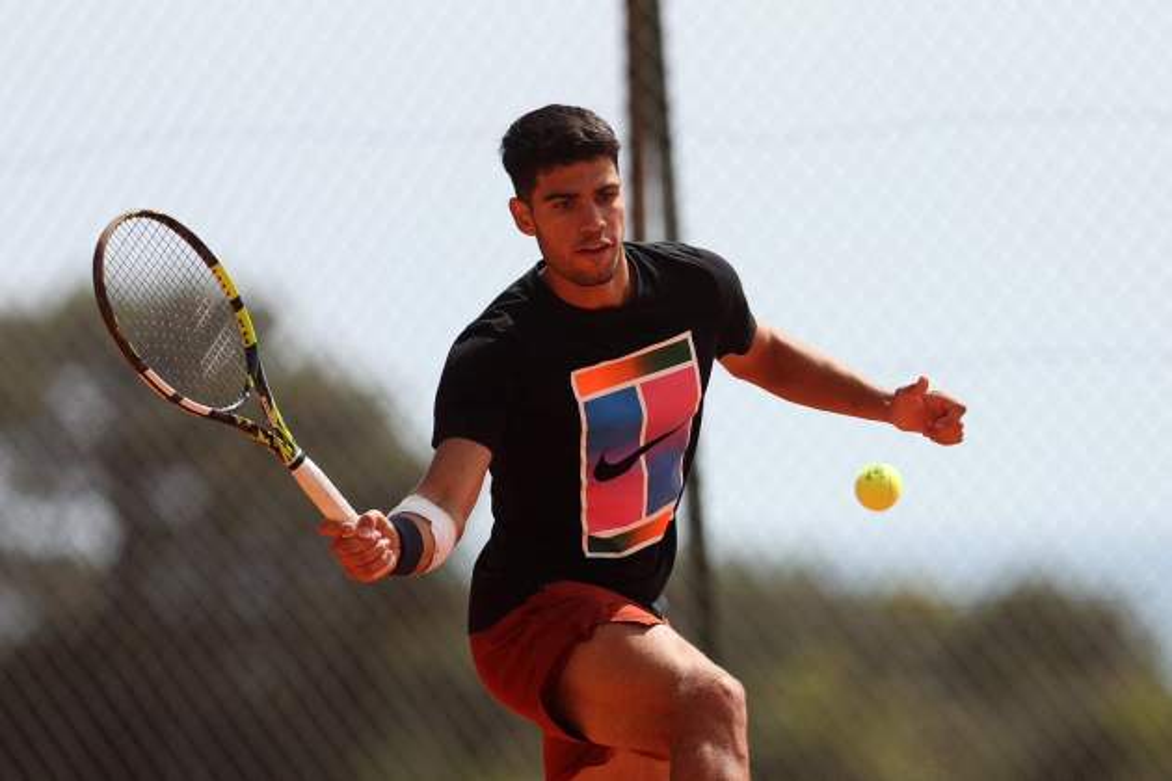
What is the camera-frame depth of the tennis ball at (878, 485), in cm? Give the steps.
Opposite edges: (853, 487), (902, 487)
Actual size across the view ≈ 11.5 cm
Size in the image = 902 − 853 = 49 px
Focal length ≈ 5410 px
Distance = focal length × actual size ÷ size in the image = 5410 × 11.5 ÷ 49 = 1269.7 cm
